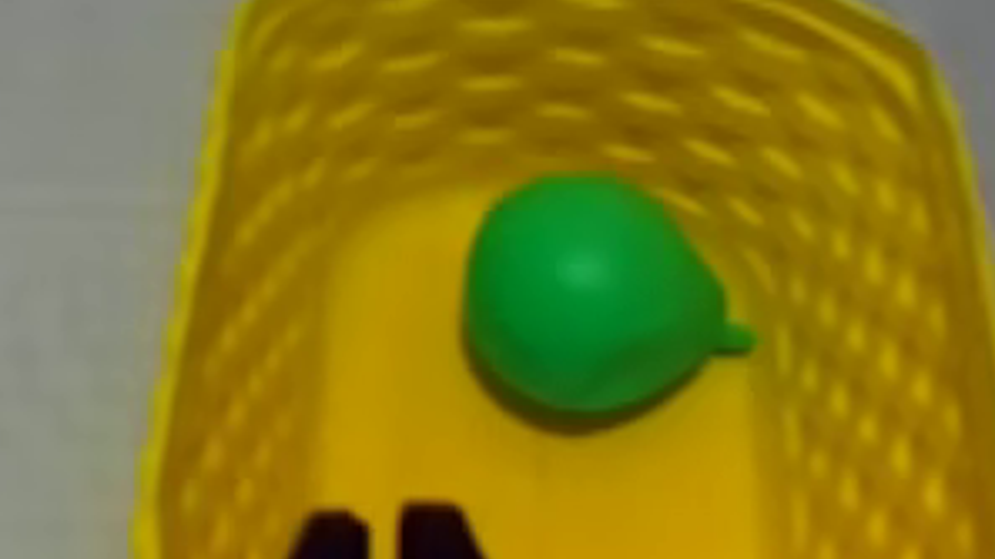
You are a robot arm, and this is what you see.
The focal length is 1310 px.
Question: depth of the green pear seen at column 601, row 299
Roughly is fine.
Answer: 33 centimetres, roughly.

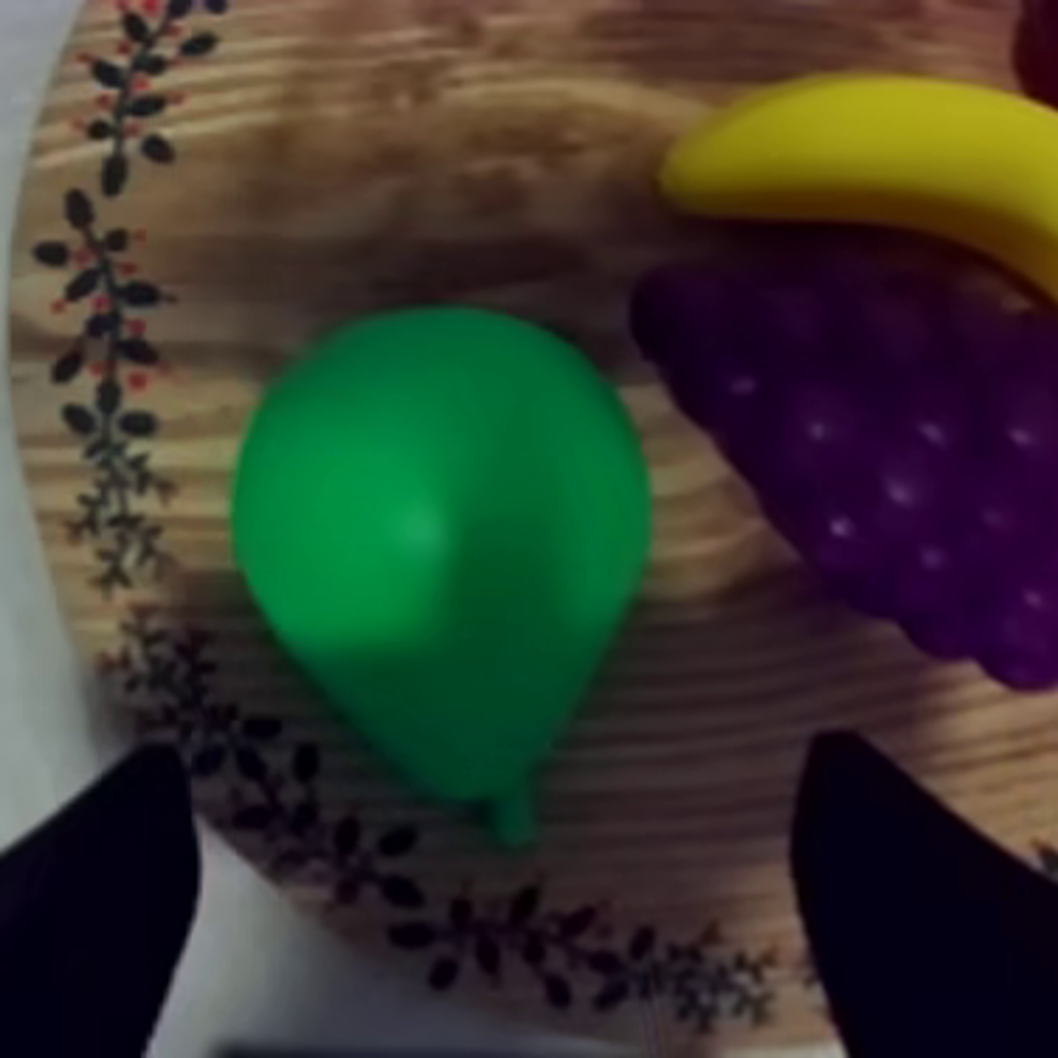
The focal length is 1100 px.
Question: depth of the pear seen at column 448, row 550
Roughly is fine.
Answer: 14 centimetres, roughly.

